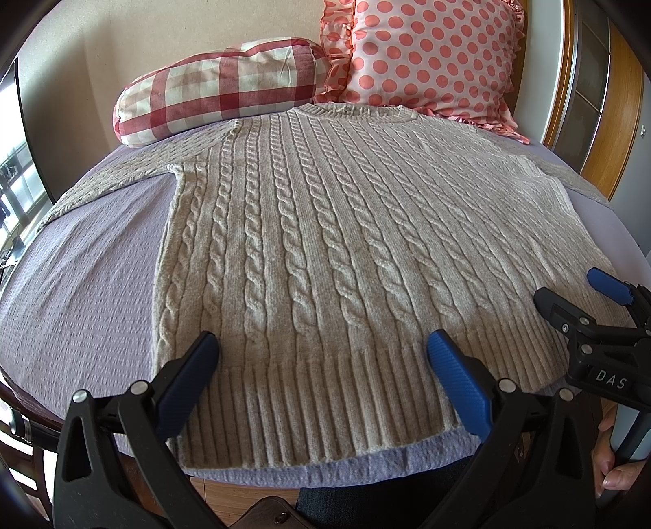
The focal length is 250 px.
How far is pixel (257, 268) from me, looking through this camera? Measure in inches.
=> Close to 5.7 inches.
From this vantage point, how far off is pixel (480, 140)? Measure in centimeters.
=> 32.4 centimeters, roughly.
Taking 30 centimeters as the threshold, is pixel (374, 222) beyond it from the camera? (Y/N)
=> N
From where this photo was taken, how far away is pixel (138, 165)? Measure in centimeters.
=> It's about 27.0 centimeters away.
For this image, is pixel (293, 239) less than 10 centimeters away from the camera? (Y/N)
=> N
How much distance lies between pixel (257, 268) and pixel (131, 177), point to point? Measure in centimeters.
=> Approximately 25.9 centimeters.
